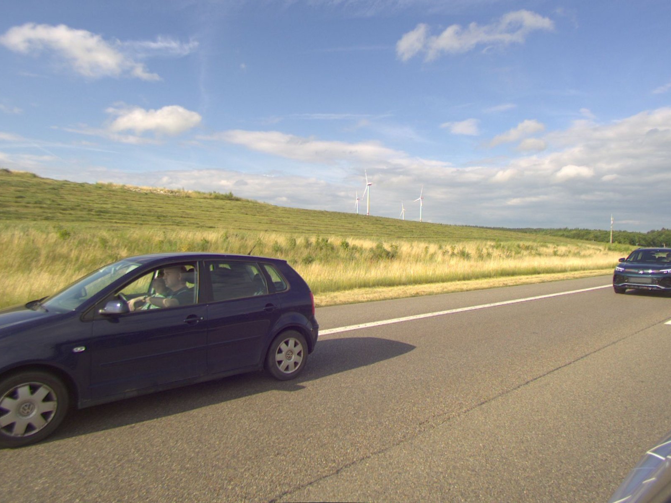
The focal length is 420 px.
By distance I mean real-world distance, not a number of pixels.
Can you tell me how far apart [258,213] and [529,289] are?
48.0m

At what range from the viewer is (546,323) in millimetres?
8473

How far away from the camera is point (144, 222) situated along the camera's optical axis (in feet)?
125

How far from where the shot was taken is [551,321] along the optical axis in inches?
341

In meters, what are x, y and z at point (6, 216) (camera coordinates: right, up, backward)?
(-24.62, 2.49, -30.54)

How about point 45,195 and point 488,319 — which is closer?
point 488,319

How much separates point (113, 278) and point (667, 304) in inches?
546

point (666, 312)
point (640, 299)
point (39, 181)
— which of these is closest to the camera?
point (666, 312)

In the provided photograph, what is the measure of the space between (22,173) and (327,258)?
63509mm

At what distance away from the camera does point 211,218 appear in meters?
47.7

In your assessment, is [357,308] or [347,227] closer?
[357,308]

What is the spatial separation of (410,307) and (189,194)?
71158 mm

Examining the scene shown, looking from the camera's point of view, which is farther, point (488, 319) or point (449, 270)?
point (449, 270)

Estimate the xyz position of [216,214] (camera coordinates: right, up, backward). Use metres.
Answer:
(-14.69, 4.43, -51.11)

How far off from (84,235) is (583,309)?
85.7ft

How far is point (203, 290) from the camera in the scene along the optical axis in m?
4.22

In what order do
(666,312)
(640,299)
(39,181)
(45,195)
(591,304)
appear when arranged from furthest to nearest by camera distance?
(39,181) → (45,195) → (640,299) → (591,304) → (666,312)

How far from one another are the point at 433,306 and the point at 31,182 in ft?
205

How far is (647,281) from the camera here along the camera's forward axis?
14297mm

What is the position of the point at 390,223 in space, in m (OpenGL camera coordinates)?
(10.07, 5.03, -77.14)

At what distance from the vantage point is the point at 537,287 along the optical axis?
17.1 m

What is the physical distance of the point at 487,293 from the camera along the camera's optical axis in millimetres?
14673

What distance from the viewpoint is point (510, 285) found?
18123 millimetres
